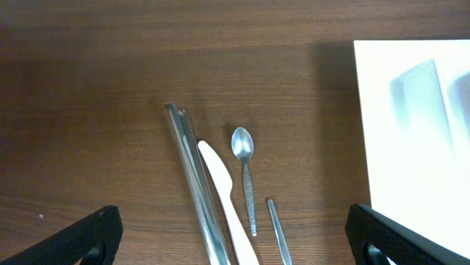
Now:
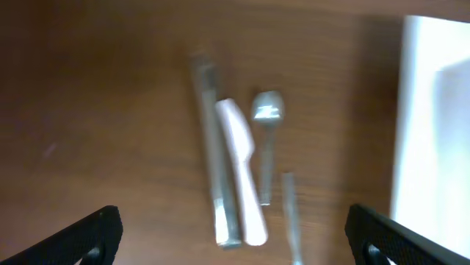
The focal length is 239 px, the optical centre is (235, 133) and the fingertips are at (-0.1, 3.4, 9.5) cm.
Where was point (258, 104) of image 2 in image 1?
[230, 141]
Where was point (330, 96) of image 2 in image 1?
[297, 121]
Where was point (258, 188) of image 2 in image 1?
[244, 220]
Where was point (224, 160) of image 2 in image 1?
[210, 197]
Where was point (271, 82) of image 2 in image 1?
[239, 118]
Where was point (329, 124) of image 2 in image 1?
[300, 148]
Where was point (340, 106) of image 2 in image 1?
[307, 129]
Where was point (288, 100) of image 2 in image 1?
[257, 131]
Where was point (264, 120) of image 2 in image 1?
[238, 154]
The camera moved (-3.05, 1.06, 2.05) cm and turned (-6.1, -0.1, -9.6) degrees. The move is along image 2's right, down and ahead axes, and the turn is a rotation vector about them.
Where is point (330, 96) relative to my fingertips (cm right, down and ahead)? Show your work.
In image 1: (297, 121)
Lens distortion: small
Corrected for the turn = (297, 121) rotated by (6.1, 0.1, 9.6) degrees = (301, 106)
Parallax in x = 301 − 330 = -29 px
Pixels from centre = 301 − 235 = 66 px
Depth = (focal length × move right − pixels from centre × move ahead) / parallax = (239 × (-3.05) − 66 × 2.05) / (-29) = (-728.95 − 135.3) / (-29) = -864.25 / (-29) = 29.8 cm
Right of the camera = (x − centre x) × depth / focal length = (330 − 235) × 29.8 / 239 = 11.8 cm
Down from the camera = (y − centre y) × depth / focal length = (96 − 133) × 29.8 / 239 = -4.6 cm
From the fingertips = (right, down, depth) − fingertips = (11.8, -4.6, 29.8) − (-0.1, 3.4, 9.5) = (11.9, -8.0, 20.3) cm
Between the fingers? no
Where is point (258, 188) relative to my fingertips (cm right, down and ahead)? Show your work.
In image 1: (244, 220)
Lens distortion: small
Corrected for the turn = (244, 220) rotated by (6.1, 0.1, 9.6) degrees = (232, 193)
Parallax in x = 232 − 258 = -26 px
Pixels from centre = 232 − 235 = -3 px
Depth = (focal length × move right − pixels from centre × move ahead) / parallax = (239 × (-3.05) − (-3) × 2.05) / (-26) = (-728.95 − (-6.15)) / (-26) = -722.8 / (-26) = 27.8 cm
Right of the camera = (x − centre x) × depth / focal length = (258 − 235) × 27.8 / 239 = 2.7 cm
Down from the camera = (y − centre y) × depth / focal length = (188 − 133) × 27.8 / 239 = 6.4 cm
From the fingertips = (right, down, depth) − fingertips = (2.7, 6.4, 27.8) − (-0.1, 3.4, 9.5) = (2.8, 3.0, 18.3) cm
Between the fingers? no
